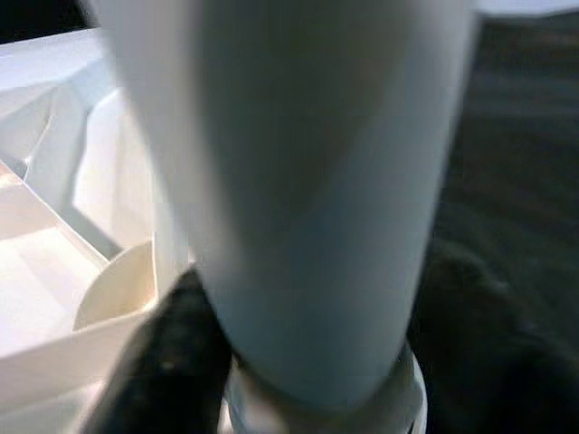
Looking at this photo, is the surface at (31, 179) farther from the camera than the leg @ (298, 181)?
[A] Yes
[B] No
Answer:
[A] Yes
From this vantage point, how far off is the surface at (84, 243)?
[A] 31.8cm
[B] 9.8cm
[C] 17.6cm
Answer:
[C] 17.6cm
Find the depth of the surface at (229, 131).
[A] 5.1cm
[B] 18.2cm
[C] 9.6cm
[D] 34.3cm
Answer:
[A] 5.1cm
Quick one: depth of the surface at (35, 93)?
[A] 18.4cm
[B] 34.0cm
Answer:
[B] 34.0cm
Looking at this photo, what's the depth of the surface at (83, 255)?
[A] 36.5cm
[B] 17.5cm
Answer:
[B] 17.5cm
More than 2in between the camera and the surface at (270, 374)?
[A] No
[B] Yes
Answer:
[B] Yes
